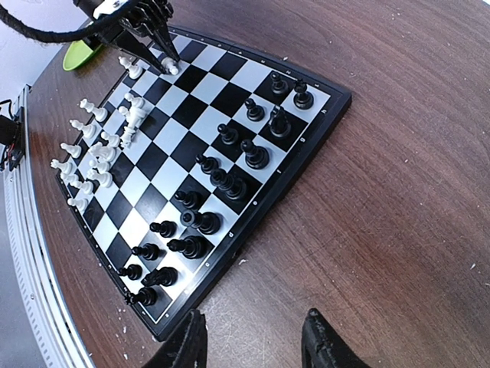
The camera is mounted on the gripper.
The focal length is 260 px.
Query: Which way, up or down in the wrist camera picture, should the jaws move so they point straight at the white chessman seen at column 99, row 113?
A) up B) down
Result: A
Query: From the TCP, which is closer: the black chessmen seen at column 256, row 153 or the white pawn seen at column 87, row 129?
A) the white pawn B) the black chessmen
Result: B
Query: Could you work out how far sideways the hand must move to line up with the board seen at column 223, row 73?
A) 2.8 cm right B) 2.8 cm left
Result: B
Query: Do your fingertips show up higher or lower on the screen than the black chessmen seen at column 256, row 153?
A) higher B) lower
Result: B
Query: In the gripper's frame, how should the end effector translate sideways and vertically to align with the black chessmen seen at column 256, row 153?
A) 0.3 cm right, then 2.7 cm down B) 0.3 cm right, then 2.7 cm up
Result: B
